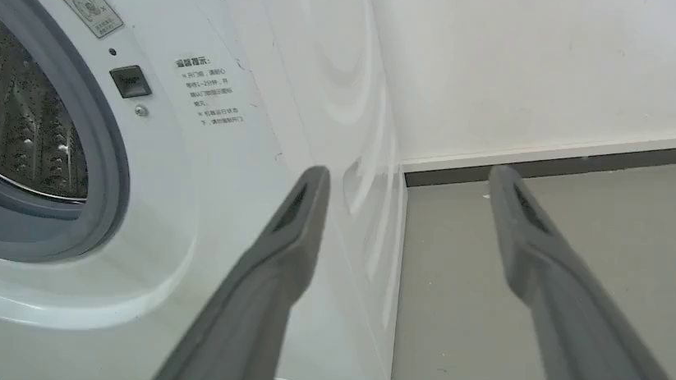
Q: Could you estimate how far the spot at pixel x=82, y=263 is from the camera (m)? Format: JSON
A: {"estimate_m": 0.452}
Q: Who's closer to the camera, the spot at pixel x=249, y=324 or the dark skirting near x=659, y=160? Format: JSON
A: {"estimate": "spot at pixel x=249, y=324"}
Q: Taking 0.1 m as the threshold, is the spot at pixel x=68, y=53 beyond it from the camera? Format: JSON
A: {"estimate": true}
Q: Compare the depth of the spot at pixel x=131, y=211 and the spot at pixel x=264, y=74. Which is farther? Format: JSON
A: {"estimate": "spot at pixel x=131, y=211"}
